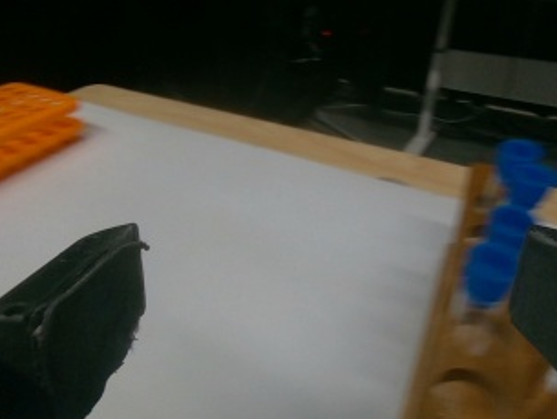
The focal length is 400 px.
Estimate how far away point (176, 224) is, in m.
0.347
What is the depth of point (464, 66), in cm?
150.6
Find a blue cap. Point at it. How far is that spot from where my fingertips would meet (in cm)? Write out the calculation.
Where the fingertips would meet: at (317, 242), depth ≈ 11.2 cm
Blue cap: at (492, 264), depth ≈ 13.0 cm
Forward = object depth - fingertip depth = 13.0 - 11.2 = 1.8 cm
Right of the fingertips ≈ 5.9 cm
Down from the fingertips ≈ 0.8 cm
Distance = sqrt(forward^2 + right^2 + down^2) = sqrt(1.8^2 + 5.9^2 + 0.8^2) = 6.2 cm
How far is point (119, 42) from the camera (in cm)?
150.8
